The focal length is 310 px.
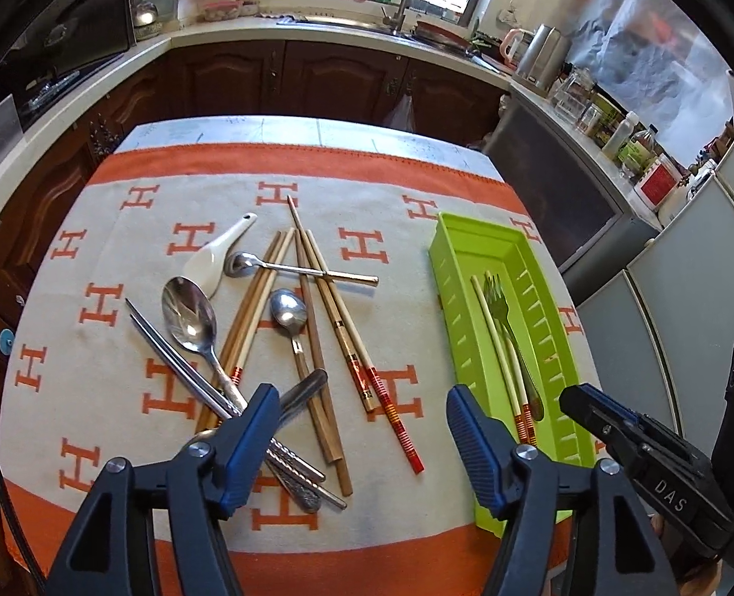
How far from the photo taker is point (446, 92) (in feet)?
2.683

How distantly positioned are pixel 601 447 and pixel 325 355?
330 mm

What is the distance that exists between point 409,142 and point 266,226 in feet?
1.035

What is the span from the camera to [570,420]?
22.4 cm

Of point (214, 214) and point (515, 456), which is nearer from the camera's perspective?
point (515, 456)

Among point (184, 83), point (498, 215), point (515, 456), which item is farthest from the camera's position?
point (184, 83)

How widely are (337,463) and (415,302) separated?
161 mm

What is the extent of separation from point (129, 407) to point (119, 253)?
0.532ft

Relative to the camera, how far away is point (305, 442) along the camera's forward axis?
0.645 feet

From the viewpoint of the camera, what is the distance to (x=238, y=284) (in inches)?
9.88

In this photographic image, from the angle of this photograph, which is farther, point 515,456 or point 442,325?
point 442,325

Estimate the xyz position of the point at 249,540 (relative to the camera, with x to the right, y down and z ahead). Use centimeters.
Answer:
(-7.9, 16.4, 14.7)

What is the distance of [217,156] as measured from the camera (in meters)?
0.340

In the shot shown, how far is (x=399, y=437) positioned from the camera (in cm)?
21.2

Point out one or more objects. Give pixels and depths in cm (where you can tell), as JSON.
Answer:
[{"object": "green tray", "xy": [461, 294], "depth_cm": 24.9}, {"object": "orange-patterned cloth", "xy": [88, 254]}, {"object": "fork", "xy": [501, 316], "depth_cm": 28.1}]

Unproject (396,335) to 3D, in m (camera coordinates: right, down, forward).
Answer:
(0.026, 0.033, 0.262)

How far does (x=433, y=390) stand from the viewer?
9.51 inches

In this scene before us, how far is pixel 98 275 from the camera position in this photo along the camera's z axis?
21.5 centimetres
